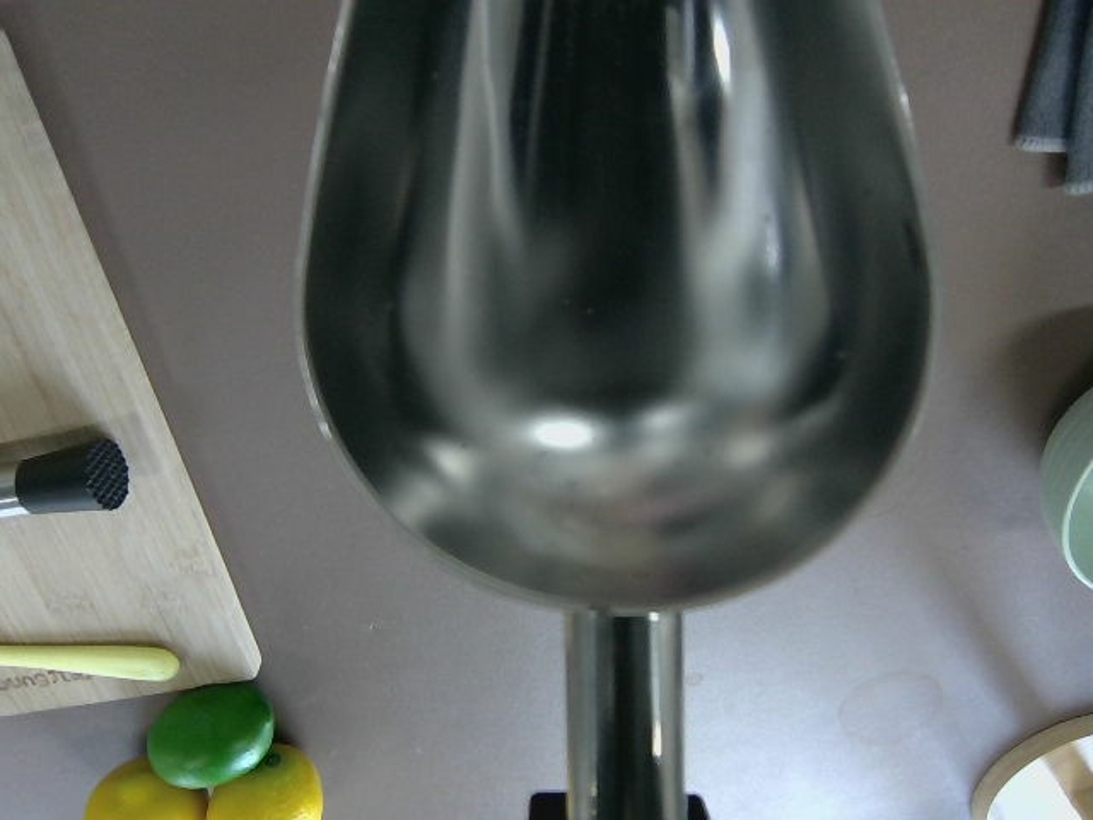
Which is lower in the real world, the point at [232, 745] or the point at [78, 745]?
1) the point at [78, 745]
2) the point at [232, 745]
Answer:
1
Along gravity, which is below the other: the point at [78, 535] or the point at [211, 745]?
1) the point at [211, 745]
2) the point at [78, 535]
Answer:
2
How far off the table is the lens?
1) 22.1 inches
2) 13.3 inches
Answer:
2
